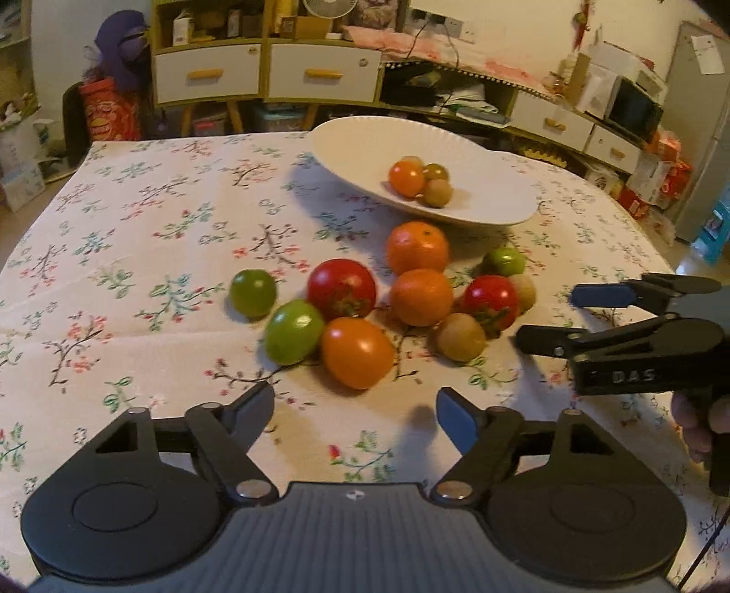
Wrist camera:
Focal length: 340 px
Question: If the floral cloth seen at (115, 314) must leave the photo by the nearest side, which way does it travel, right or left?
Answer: left

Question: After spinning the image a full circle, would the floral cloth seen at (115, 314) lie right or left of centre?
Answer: left

